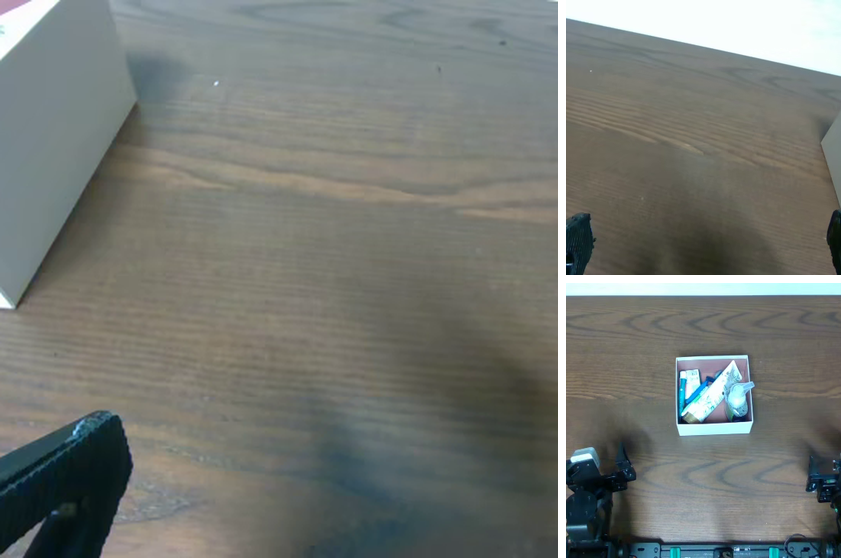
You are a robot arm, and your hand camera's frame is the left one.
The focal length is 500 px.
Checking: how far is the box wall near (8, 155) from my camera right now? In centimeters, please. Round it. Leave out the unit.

25

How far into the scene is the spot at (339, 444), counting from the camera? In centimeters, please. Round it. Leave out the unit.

21

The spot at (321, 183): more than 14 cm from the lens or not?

yes

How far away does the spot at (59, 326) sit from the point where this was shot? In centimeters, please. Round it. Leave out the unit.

26

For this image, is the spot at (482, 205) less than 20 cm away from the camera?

no

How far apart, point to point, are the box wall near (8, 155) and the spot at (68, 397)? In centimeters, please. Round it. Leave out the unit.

12

